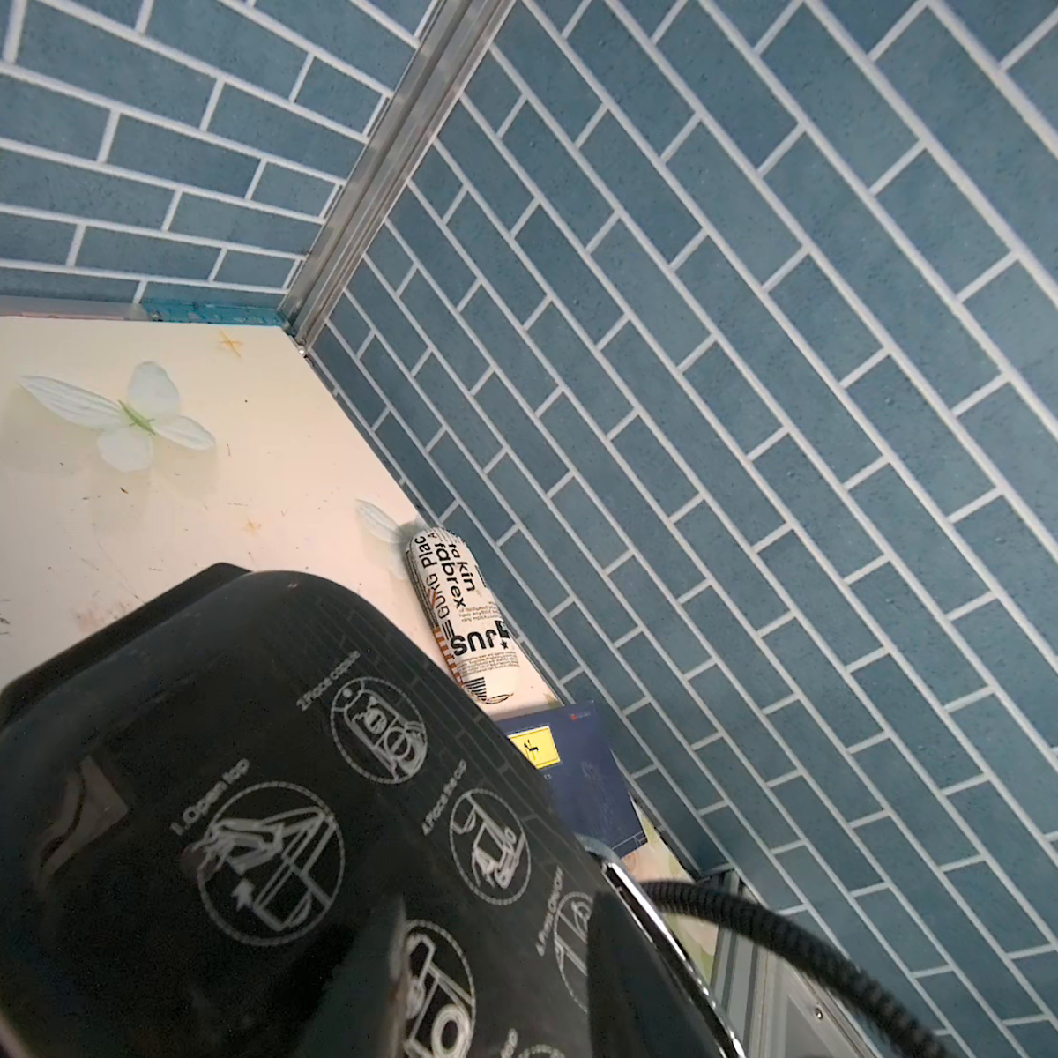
### Would you mind estimating how wide the printed roll is?
A: 2.3 inches
B: 1.2 inches
C: 4.6 inches
A: 2.3 inches

### how big is the printed roll lengthwise
A: 6.0 inches
B: 3.3 inches
A: 6.0 inches

### what's the real distance the printed roll @ x=476, y=641 to the blue book @ x=558, y=736
A: 4.6 inches
B: 6.7 inches
A: 4.6 inches

